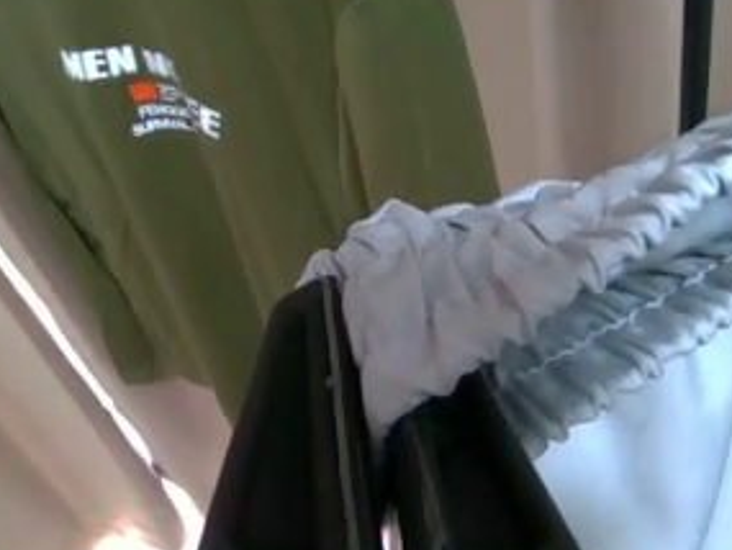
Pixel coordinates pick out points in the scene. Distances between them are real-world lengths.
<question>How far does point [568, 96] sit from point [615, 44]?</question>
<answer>7.1 cm</answer>
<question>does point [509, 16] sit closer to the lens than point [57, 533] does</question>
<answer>yep</answer>
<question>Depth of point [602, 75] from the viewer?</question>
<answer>99.6 cm</answer>
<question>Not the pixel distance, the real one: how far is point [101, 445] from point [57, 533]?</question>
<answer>19.8 cm</answer>
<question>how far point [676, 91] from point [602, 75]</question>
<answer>11.8 cm</answer>
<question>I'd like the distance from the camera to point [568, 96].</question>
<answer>99.1 cm</answer>
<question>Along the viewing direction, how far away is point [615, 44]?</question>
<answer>97.9 cm</answer>
